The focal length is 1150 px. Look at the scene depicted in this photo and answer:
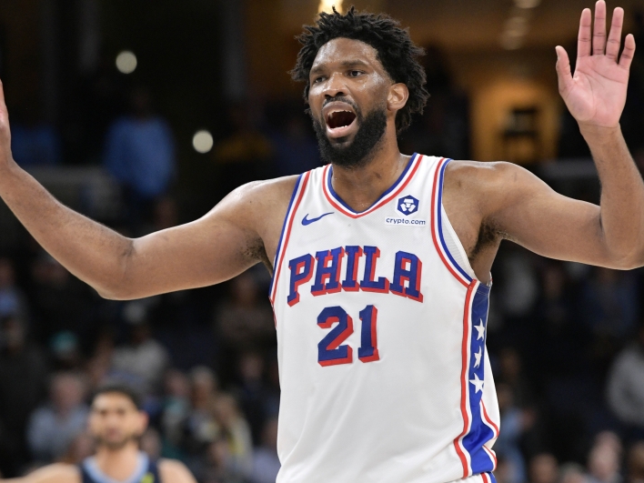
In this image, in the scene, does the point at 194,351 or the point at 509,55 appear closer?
the point at 194,351

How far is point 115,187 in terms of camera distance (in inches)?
565

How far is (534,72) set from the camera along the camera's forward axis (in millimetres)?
22512

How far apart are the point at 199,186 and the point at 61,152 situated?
2.05 meters

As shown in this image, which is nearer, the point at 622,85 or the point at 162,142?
the point at 622,85

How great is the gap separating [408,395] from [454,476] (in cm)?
30

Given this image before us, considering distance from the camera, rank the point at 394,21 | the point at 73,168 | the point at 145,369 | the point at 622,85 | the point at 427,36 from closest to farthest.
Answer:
1. the point at 622,85
2. the point at 394,21
3. the point at 145,369
4. the point at 73,168
5. the point at 427,36

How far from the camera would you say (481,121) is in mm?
22204

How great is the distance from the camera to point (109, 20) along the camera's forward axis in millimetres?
17500

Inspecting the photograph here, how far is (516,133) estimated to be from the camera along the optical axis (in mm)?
21546

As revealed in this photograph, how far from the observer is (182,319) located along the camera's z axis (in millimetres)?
13688

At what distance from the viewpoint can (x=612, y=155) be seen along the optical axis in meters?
3.47

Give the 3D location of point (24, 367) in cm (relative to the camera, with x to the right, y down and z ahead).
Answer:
(-291, 124, 1131)

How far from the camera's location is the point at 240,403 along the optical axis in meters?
11.7

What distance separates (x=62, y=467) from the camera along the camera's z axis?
760cm

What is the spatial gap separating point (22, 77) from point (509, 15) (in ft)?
27.2

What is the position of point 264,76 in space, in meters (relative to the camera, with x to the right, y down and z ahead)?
(-0.94, -2.69, 18.86)

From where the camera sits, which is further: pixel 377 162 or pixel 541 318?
pixel 541 318

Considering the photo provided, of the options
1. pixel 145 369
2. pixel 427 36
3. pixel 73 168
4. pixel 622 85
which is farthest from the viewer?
pixel 427 36

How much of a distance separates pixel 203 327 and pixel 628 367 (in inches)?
195

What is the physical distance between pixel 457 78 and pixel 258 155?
941 cm

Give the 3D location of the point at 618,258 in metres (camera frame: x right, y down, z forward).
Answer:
(0.92, 0.05, 3.57)

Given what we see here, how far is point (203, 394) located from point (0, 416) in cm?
197
